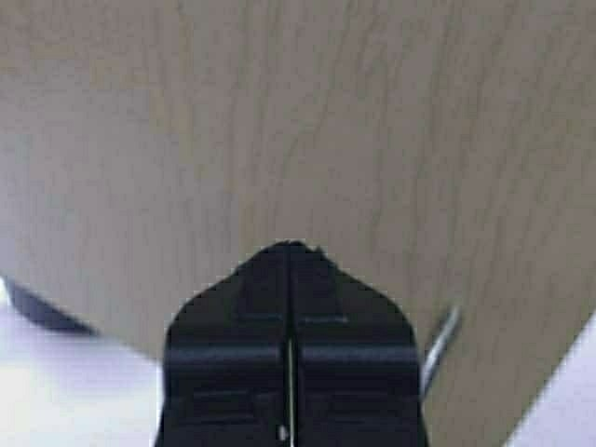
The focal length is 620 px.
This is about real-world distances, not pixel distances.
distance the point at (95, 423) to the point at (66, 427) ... 30 mm.
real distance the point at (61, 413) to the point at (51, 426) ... 17 mm.
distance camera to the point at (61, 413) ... 670 mm.
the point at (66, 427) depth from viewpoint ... 658 mm.
